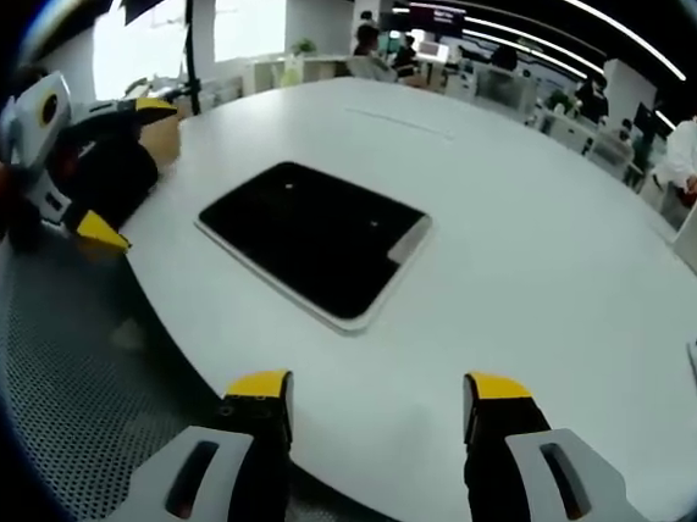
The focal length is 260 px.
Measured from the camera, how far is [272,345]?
17.4cm

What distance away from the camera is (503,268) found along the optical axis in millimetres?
228

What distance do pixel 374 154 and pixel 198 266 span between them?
0.306m

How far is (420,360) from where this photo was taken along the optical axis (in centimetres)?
16.8

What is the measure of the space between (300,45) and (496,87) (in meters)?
3.528

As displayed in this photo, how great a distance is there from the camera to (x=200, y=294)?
19.9cm

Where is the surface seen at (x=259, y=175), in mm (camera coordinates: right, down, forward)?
(-124, -117, 326)

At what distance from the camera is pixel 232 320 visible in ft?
0.608

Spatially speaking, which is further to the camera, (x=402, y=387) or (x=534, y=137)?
(x=534, y=137)

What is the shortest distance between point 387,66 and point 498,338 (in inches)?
84.71

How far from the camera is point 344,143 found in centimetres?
41.4

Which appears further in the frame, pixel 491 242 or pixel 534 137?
pixel 534 137

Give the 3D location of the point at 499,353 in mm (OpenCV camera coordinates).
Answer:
(117, 73, 168)

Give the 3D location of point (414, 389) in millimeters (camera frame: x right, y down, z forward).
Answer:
(43, 87, 154)

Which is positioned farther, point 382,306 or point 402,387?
point 382,306

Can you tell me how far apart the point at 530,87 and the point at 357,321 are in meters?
2.084

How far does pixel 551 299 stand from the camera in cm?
20.1

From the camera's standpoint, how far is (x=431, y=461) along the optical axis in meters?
0.118

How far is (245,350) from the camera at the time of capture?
0.169 m

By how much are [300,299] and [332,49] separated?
6.639 meters

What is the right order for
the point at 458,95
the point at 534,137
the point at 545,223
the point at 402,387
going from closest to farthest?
the point at 402,387, the point at 545,223, the point at 534,137, the point at 458,95

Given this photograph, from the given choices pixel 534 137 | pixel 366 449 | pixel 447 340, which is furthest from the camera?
pixel 534 137

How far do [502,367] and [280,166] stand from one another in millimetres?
355
